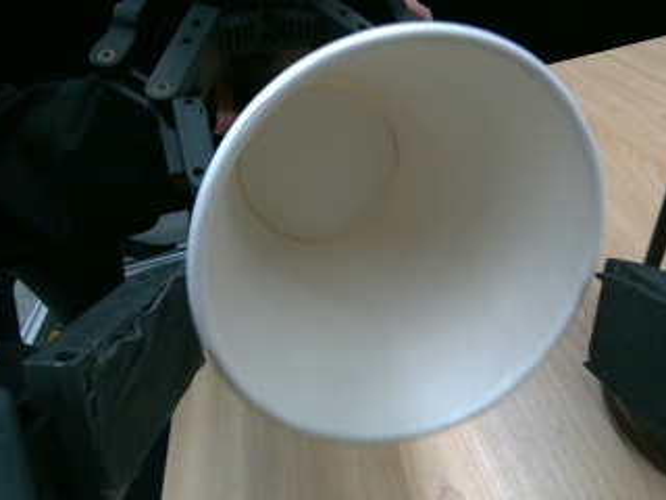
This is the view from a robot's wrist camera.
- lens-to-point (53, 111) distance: 30.7 centimetres
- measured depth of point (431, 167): 12.3 centimetres
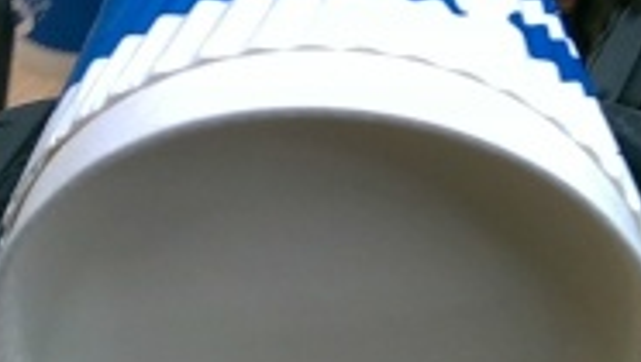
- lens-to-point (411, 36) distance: 6.2 centimetres
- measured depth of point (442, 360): 7.4 centimetres
